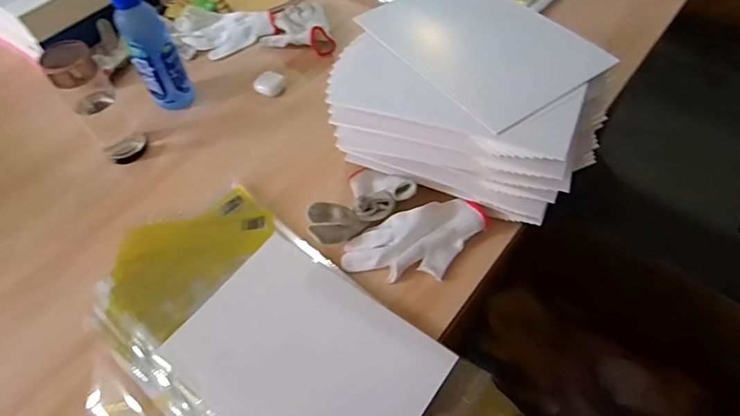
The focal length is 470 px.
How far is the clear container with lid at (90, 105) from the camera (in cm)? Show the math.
Edge pixels: (54, 43), (133, 160)
Actual size ≈ 21.0 cm
Size in pixels = √((133 − 54)² + (160 − 43)²) = 141 px
Depth = focal length × actual size / size in pixels = 470 × 21.0 / 141 = 70.0 cm
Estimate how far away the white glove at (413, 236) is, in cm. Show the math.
Edge pixels: (341, 267), (486, 221)
Actual size ≈ 19.9 cm
Size in pixels = √((486 − 341)² + (267 − 221)²) = 152 px
Depth = focal length × actual size / size in pixels = 470 × 19.9 / 152 = 61.5 cm
